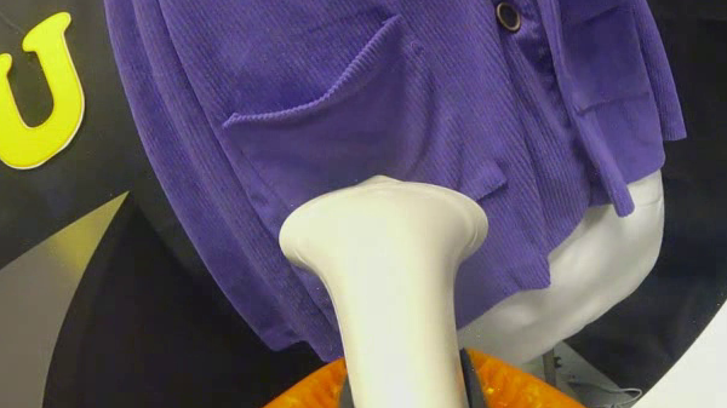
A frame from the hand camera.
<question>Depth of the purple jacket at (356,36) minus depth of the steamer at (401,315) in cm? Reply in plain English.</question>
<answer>About 8.2cm.</answer>
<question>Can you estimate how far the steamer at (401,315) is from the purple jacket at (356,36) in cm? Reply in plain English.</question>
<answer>It's about 17.3cm.</answer>
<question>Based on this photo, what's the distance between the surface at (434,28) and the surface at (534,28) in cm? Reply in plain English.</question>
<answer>About 7.2cm.</answer>
